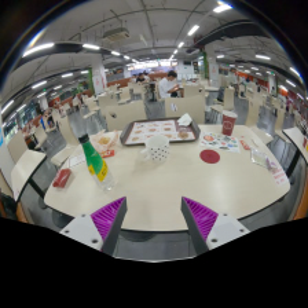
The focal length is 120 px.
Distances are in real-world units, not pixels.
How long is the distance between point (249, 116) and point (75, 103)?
7352 millimetres

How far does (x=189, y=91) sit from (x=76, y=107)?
6.420m

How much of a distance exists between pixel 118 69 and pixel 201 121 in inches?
297.28

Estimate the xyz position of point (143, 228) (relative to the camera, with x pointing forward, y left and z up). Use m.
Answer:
(0.271, 0.029, -0.200)

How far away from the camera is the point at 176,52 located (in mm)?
5381

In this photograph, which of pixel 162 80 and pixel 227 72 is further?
pixel 227 72

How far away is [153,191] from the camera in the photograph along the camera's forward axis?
369mm

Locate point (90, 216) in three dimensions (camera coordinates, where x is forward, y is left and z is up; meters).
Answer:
(0.083, 0.057, -0.056)

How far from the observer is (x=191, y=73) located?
19.880ft

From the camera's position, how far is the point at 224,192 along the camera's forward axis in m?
0.319

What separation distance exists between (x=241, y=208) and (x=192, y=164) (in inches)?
9.81

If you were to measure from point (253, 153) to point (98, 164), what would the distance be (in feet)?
2.135

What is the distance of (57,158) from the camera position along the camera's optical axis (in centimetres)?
115.1

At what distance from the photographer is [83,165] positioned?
20.19 inches

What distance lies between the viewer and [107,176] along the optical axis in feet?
1.195

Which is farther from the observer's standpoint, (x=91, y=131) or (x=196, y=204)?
(x=91, y=131)

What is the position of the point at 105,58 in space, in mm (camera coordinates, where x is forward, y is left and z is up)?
(5116, 3074, 5885)

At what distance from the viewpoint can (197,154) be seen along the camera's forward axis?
1.589 feet

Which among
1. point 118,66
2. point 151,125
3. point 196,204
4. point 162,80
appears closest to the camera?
point 196,204

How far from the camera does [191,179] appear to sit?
1.272 ft

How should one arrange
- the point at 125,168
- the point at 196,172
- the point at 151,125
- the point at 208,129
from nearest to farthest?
the point at 196,172, the point at 125,168, the point at 208,129, the point at 151,125

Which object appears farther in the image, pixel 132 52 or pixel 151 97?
pixel 132 52

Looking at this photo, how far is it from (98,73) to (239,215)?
778.6 centimetres
